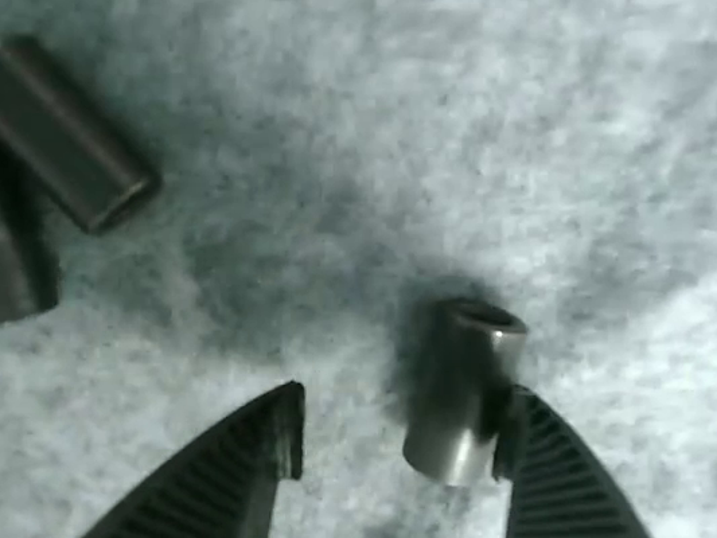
- distance from camera to the surface at <713, 241> (centimetres): 12.1
- distance from camera to the surface at <440, 327> (centimetres): 12.0
- distance from camera to the surface at <116, 117> (centimetres): 11.6
- distance from camera to the surface at <238, 283> (centimetres): 12.4
- distance from camera to the surface at <657, 32> (centimetres): 11.2
- distance from camera to the surface at <533, 533> (centimetres): 8.6
- the surface at <284, 374> observed depth (centimetres): 12.9
